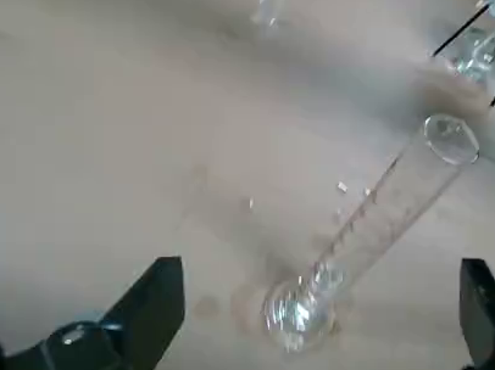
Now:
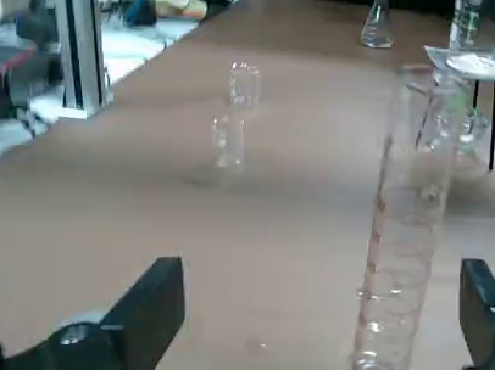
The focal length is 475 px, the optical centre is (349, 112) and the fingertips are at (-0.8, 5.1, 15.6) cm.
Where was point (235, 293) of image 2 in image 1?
[240, 156]
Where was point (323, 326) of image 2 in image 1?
[305, 207]
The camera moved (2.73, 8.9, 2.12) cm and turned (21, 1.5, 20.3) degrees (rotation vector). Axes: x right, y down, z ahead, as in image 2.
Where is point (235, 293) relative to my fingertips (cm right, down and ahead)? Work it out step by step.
Same point in image 1: (240, 156)
Lens distortion: small
With the camera's turn undone = (240, 156) rotated by (-21, -1.5, -20.3) degrees = (271, 388)
Disparity in y = 388 - 293 = 95 px
Pixels from centre = 388 - 112 = 276 px
Depth = (focal length · move down - pixels from centre · move ahead) / disparity = (475 · 8.9 - 276 · 2.12) / 95 = (4227.5 - 585.12) / 95 = 3642.38 / 95 = 38.3 cm
Right of the camera ≈ -9.2 cm
Down from the camera ≈ 14.8 cm
From the fingertips = (right, down, depth) - fingertips = (-9.2, 14.8, 38.3) - (-0.8, 5.1, 15.6) = (-8.4, 9.7, 22.7) cm
Between the fingers? no
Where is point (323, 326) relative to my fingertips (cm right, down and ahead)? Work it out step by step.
Same point in image 1: (305, 207)
Lens distortion: small
With the camera's turn undone = (305, 207) rotated by (-21, -1.5, -20.3) degrees = (360, 423)
Disparity in y = 423 - 326 = 97 px
Pixels from centre = 423 - 112 = 311 px
Depth = (focal length · move down - pixels from centre · move ahead) / disparity = (475 · 8.9 - 311 · 2.12) / 97 = (4227.5 - 659.32) / 97 = 3568.18 / 97 = 36.8 cm
Right of the camera ≈ -2.0 cm
Down from the camera ≈ 16.8 cm
From the fingertips = (right, down, depth) - fingertips = (-2.0, 16.8, 36.8) - (-0.8, 5.1, 15.6) = (-1.2, 11.7, 21.2) cm
Between the fingers? no
